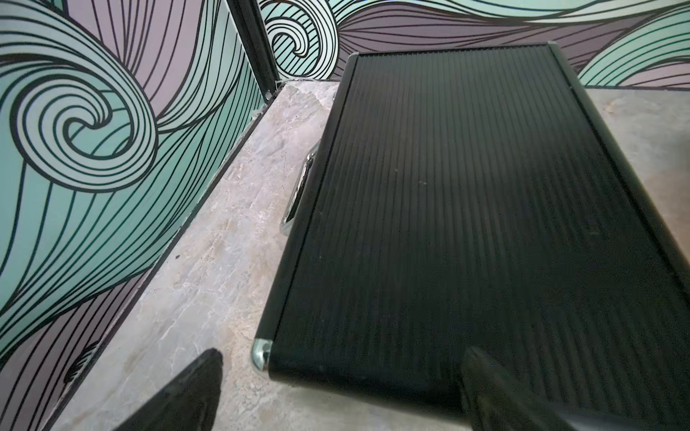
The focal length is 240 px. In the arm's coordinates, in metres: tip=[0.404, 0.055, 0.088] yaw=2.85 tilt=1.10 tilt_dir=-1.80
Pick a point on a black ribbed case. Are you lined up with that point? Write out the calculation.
Black ribbed case: at (467, 205)
Where the gripper would land, going straight down: (346, 363)
Error right in the picture ≈ 0.076 m
Error up in the picture ≈ 0.077 m
Picture right, in the arm's axes = (cos(yaw), sin(yaw)) = (cos(2.85), sin(2.85)) = (-0.958, 0.287)
Picture up, in the arm's axes = (-sin(yaw), cos(yaw)) = (-0.287, -0.958)
Move = error right × picture right + error up × picture up = 0.076 × (-0.958, 0.287) + 0.077 × (-0.287, -0.958) = (-0.095, -0.052) m
Goal = tip + move = (0.404, 0.055) + (-0.095, -0.052) = (0.309, 0.003) m
Distance to move = √((-0.095)² + (-0.052)²) = 0.108 m
Lined up (within 0.02 m)? 0.108 ≥ 0.02, so no
